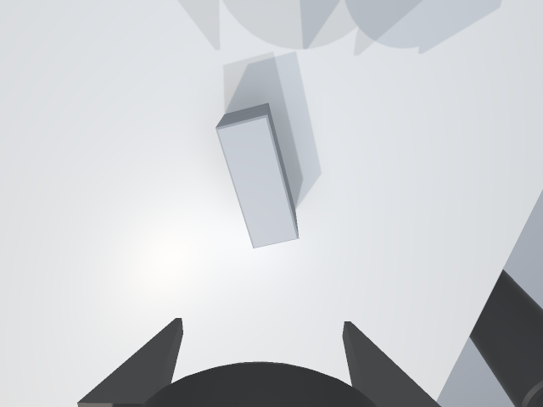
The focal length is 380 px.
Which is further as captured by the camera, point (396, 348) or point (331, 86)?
point (396, 348)

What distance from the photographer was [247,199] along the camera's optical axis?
0.253m

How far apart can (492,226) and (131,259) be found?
1.014 feet

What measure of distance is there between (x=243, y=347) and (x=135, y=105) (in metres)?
0.243

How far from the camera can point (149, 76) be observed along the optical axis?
269 mm

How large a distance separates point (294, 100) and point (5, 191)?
243 mm

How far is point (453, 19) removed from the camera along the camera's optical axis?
25.3cm

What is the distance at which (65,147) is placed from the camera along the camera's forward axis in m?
0.291

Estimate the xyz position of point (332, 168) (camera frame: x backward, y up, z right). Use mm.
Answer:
(-296, 28, 47)

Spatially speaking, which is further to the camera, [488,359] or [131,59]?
[488,359]

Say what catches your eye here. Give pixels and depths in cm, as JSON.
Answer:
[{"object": "block", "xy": [258, 175], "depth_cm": 24.6}]

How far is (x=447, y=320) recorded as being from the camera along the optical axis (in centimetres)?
35.5

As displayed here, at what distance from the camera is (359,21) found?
0.254m

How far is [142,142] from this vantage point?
0.289 meters

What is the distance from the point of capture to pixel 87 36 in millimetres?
259

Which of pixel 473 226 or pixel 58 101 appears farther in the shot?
pixel 473 226

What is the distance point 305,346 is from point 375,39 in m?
0.278

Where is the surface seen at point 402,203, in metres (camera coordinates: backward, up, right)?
(-0.307, 0.000, 0.107)
